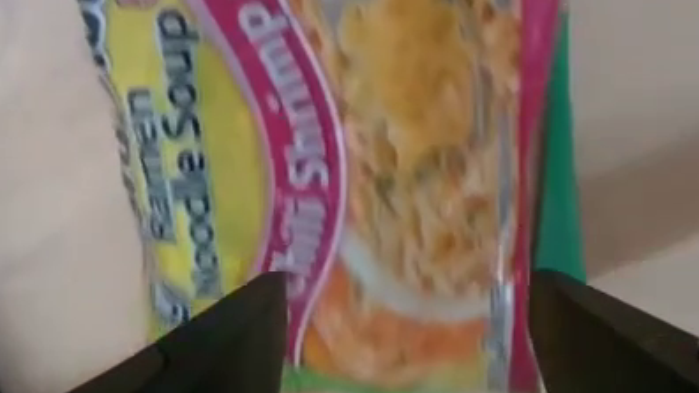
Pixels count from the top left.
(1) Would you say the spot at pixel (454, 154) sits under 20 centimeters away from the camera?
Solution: Yes.
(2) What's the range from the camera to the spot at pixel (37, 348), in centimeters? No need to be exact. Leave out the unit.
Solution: 20
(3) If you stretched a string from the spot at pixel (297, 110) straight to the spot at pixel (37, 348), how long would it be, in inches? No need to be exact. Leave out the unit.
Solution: 5
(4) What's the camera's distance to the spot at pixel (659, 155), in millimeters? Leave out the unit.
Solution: 160
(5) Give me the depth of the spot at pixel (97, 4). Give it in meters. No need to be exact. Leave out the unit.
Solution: 0.13
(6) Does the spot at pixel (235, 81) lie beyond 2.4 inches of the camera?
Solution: Yes.
